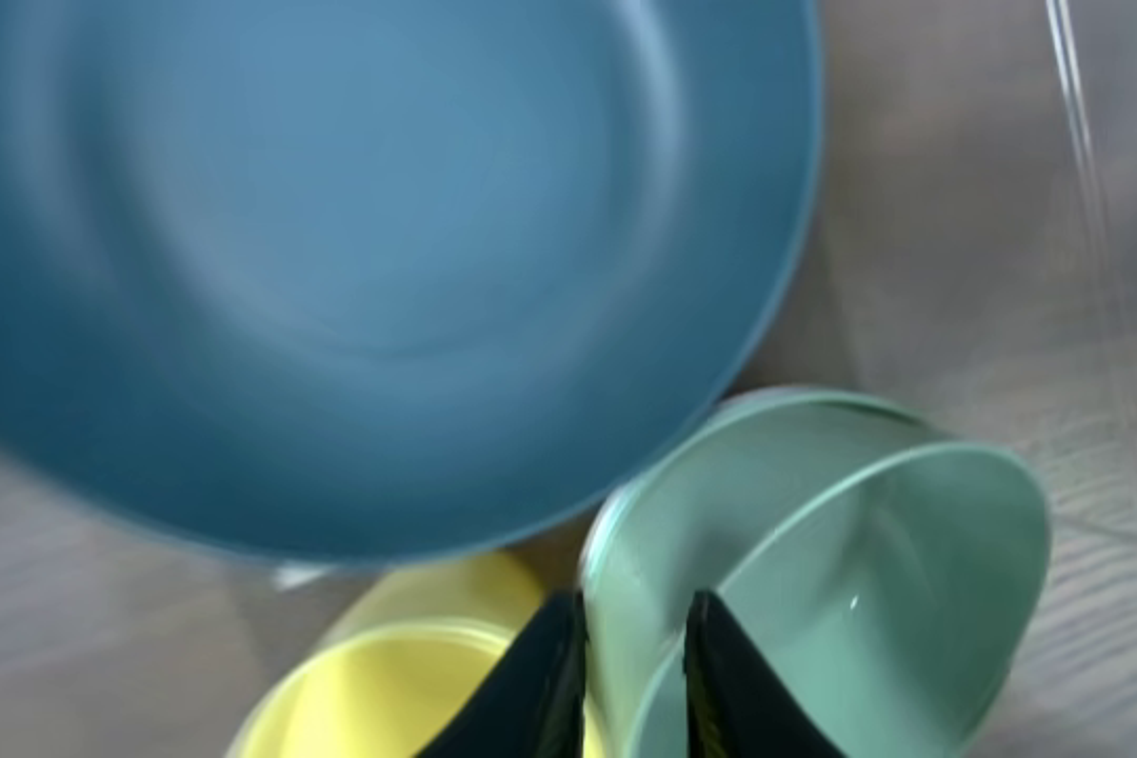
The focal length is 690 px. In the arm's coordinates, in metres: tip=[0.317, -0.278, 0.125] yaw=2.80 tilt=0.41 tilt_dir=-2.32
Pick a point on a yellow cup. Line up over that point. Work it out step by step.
Yellow cup: at (348, 712)
Spot straight below the gripper: (587, 493)
Gap right in the image ≈ -0.058 m
Gap up in the image ≈ -0.055 m
Image right, in the arm's axes = (cos(yaw), sin(yaw)) = (cos(2.80), sin(2.80)) = (-0.942, 0.335)
Image up, in the arm's axes = (-sin(yaw), cos(yaw)) = (-0.335, -0.942)
Move = gap right × image right + gap up × image up = -0.058 × (-0.942, 0.335) + (-0.055) × (-0.335, -0.942) = (0.073, 0.032) m
Target = tip + move = (0.317, -0.278) + (0.073, 0.032) = (0.390, -0.246) m
Length of the move = √(0.073² + 0.032²) = 0.080 m
Already lined up (within 0.02 m)? 0.080 ≥ 0.02, so no
